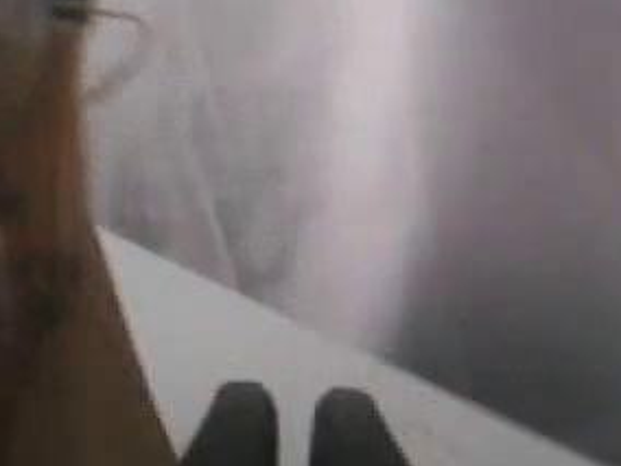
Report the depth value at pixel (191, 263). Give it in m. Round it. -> Approximately 0.91 m
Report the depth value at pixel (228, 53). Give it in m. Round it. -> Approximately 0.72 m
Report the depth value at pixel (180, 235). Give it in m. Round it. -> Approximately 0.90 m
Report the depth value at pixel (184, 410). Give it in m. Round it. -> Approximately 0.62 m
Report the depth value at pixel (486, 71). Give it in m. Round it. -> Approximately 0.55 m
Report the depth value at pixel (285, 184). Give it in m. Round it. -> Approximately 0.75 m
